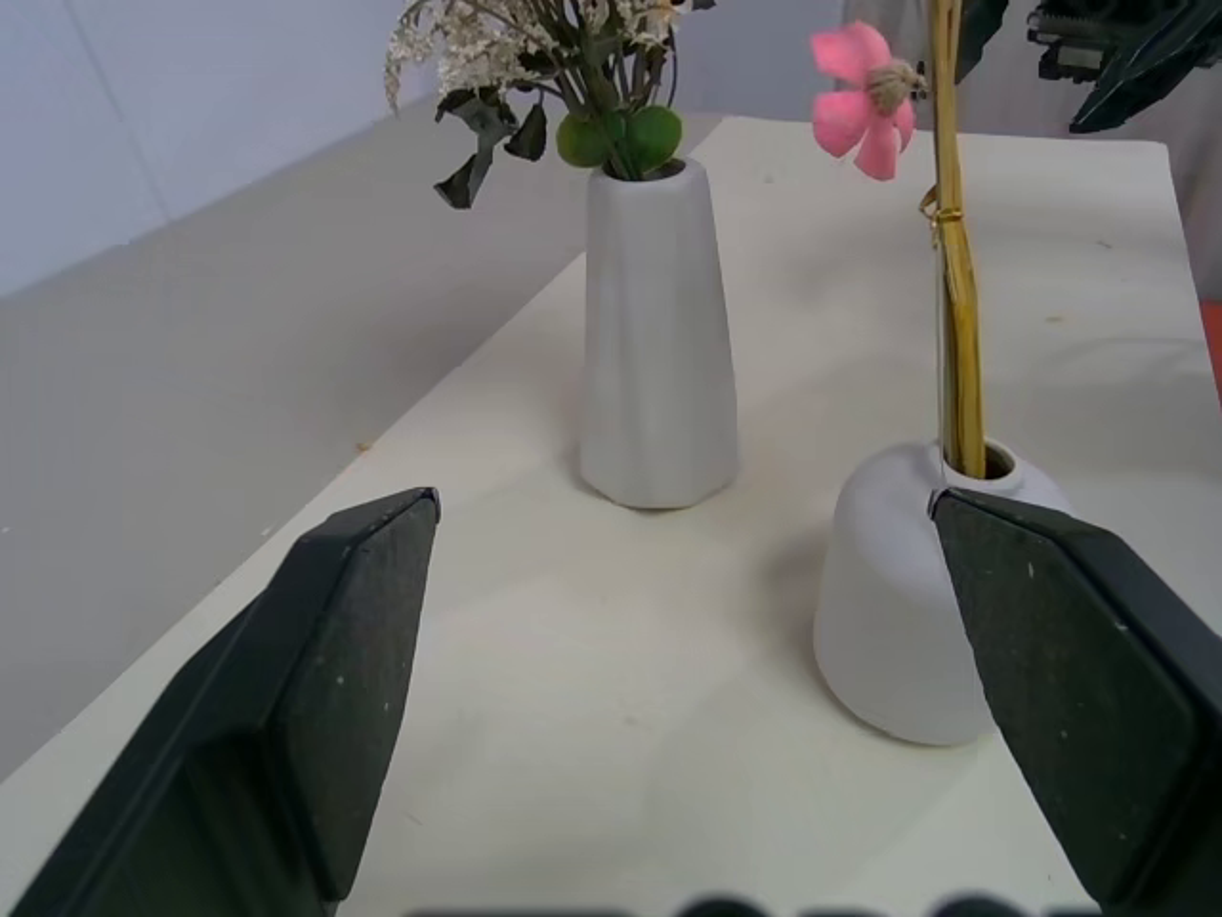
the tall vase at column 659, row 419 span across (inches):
2.4
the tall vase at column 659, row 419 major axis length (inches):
5.5
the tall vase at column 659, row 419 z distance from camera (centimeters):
31.9
